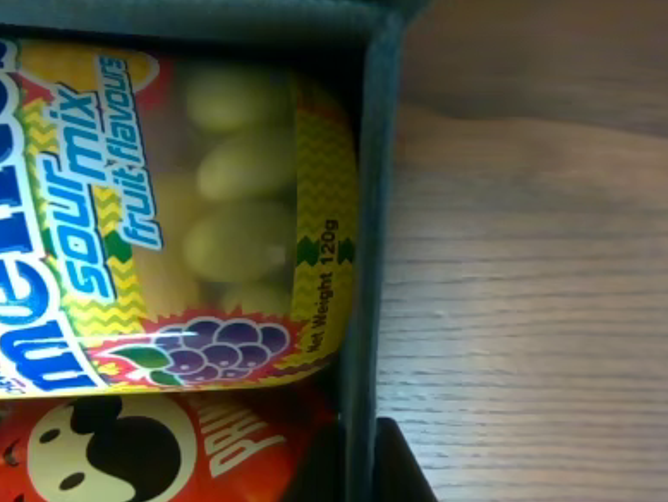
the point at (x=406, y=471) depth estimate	73 mm
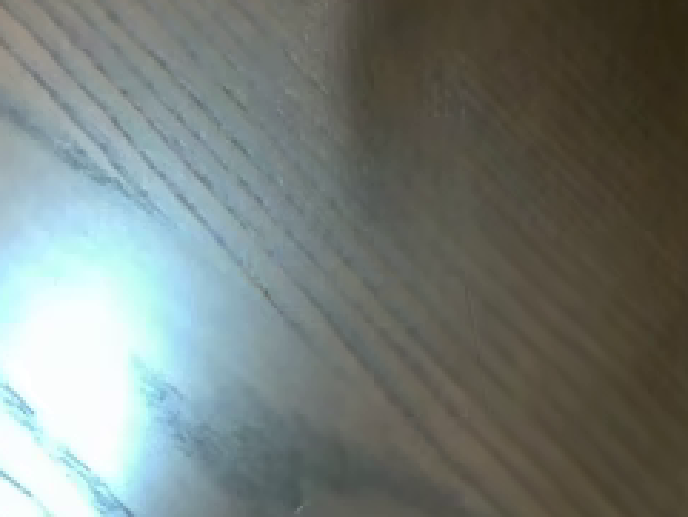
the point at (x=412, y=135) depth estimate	245 mm
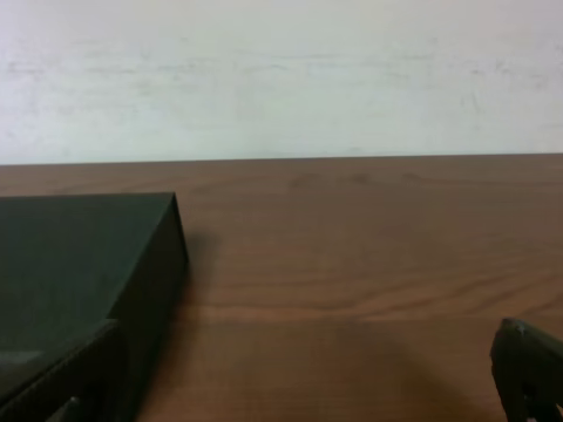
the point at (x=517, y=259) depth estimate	377 mm
